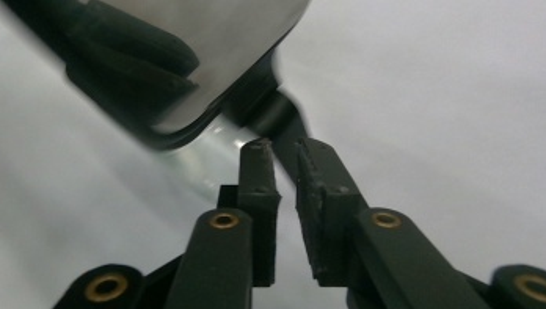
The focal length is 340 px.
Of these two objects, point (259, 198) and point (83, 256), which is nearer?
point (259, 198)

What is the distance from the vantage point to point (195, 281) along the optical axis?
0.055 meters

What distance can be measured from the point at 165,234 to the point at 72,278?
0.058 m

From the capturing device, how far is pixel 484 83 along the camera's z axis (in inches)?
7.26

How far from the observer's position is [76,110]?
0.246 metres

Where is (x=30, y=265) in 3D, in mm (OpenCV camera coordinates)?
(-144, 66, 195)

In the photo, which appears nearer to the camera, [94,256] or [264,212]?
[264,212]

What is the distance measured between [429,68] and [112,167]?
201mm

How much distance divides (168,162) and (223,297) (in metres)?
0.165

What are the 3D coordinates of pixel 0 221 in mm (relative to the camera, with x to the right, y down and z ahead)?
(-179, 45, 215)

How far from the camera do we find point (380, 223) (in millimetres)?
71

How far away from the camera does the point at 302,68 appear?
0.217 meters

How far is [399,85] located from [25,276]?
242 millimetres

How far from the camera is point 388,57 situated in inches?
8.13

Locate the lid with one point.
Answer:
(184,33)

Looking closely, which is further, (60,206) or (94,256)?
(60,206)

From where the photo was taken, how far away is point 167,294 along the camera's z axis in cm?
6.2

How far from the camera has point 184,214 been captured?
18.8cm
